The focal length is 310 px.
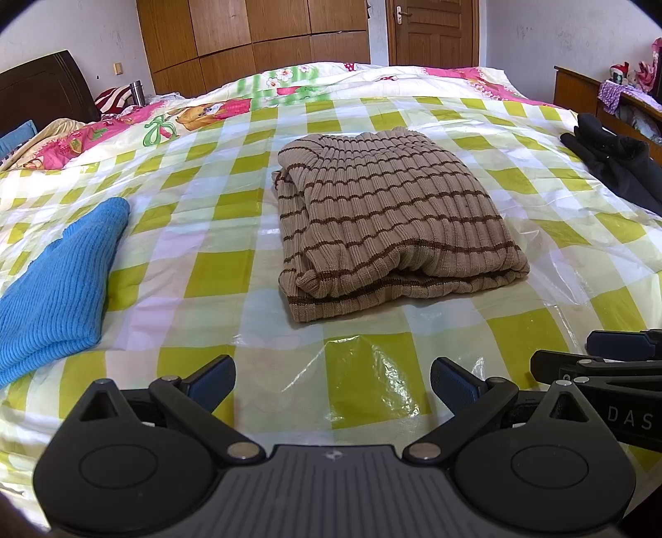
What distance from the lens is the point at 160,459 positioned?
0.163 feet

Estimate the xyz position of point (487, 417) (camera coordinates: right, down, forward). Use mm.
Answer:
(40, 34, 67)

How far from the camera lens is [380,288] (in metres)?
0.205

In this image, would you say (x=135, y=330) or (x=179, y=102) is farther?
(x=179, y=102)

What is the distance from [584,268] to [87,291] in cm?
43.5

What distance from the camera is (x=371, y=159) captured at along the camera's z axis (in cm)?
28.9

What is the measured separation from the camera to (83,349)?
0.190 meters

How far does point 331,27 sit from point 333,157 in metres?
2.116

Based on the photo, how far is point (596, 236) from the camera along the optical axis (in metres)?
0.237

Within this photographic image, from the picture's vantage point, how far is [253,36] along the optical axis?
157.6 centimetres

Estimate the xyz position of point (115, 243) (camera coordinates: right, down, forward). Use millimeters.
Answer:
(-256, -51, 297)

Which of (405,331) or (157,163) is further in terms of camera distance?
(157,163)

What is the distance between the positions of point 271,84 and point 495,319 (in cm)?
100.6

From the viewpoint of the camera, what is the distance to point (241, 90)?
821mm

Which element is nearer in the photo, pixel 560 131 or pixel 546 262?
pixel 546 262

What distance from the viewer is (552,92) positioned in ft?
4.702

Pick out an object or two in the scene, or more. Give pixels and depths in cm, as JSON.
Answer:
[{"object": "brown striped sweater", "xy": [393, 224], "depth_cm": 21.8}, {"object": "checked plastic sheet", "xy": [215, 273], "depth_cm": 24.4}]

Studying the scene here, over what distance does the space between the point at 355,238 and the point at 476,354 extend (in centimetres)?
11.4
